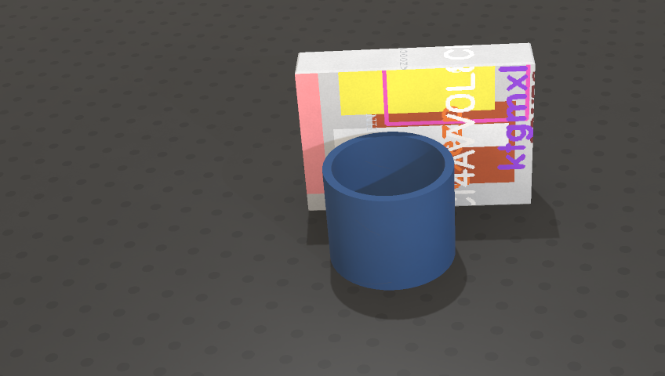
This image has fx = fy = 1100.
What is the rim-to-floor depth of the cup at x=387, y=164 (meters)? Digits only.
0.04
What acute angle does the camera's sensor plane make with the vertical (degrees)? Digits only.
33
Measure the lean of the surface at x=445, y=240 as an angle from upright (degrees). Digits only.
0
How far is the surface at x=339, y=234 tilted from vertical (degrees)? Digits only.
0
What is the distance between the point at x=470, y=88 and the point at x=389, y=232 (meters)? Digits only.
0.07
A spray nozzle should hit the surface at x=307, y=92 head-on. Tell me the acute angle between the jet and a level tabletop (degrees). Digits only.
0
